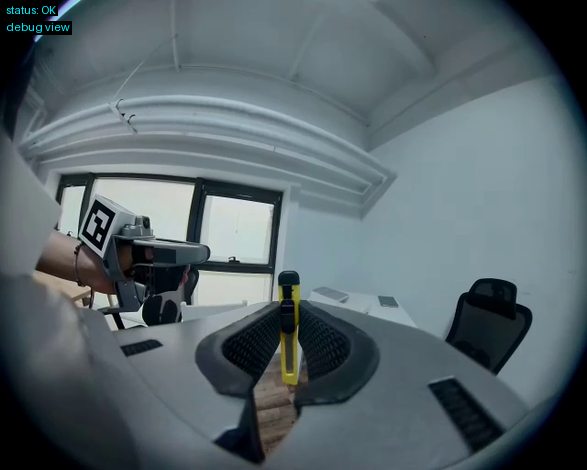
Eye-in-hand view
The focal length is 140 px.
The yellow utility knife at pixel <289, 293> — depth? 10.9 cm
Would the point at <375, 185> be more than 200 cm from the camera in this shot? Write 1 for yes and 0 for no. 0
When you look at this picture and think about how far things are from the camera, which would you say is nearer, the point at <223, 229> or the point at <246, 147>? the point at <246, 147>
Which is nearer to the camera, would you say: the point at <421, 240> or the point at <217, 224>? the point at <421, 240>
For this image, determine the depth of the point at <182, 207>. 119.7 cm
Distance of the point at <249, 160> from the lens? 119.7 cm
